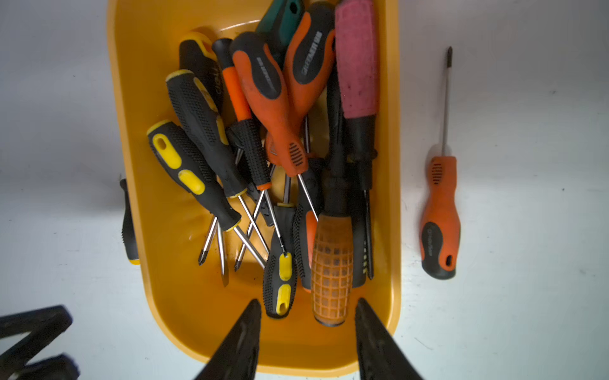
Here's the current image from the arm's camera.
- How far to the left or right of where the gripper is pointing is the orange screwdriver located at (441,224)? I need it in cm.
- Right 9 cm.
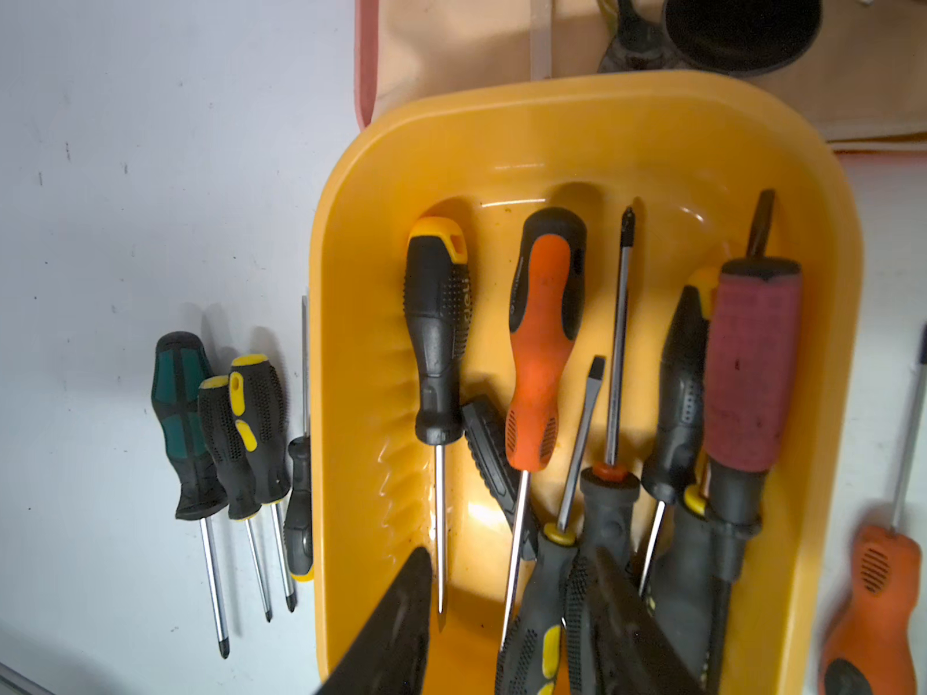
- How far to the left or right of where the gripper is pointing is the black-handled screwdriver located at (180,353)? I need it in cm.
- Left 19 cm.
